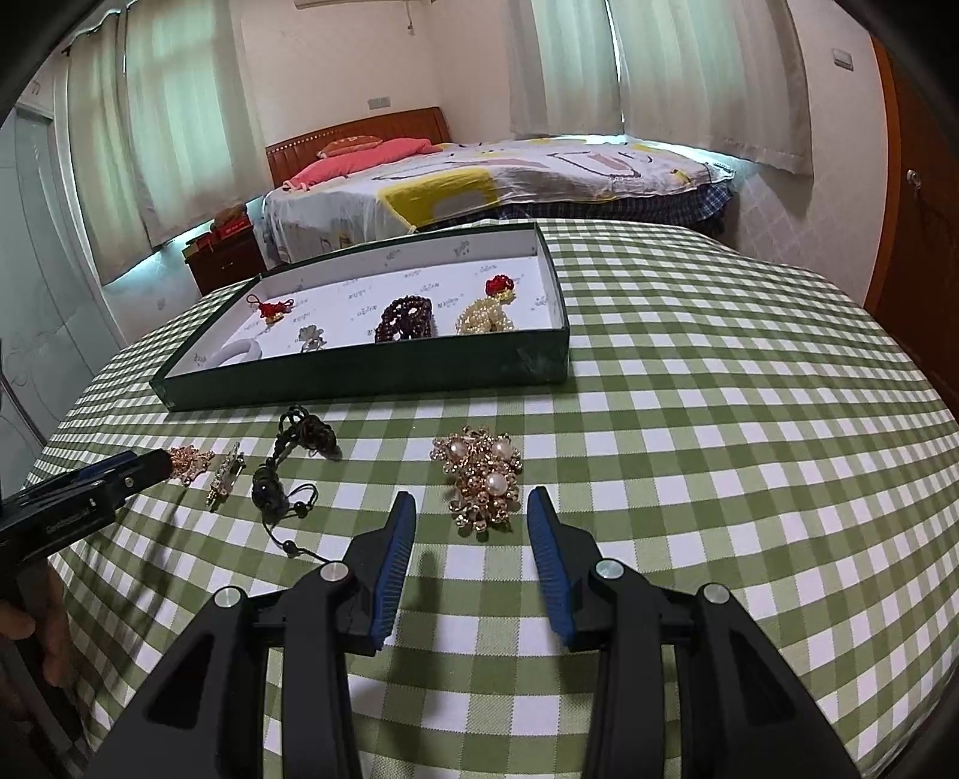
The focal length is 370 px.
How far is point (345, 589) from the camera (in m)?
0.072
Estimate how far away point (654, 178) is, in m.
0.824
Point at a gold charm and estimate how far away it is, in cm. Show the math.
Pixel: (484, 461)
Edge pixels: (456, 486), (521, 462)
Size in pixels = √((521 − 456)² + (486 − 462)²) = 69 px
Physical size ≈ 3.0 cm
Depth = focal length × physical size / size in pixels = 370 × 3.0 / 69 = 16.1 cm
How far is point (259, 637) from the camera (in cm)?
6.2
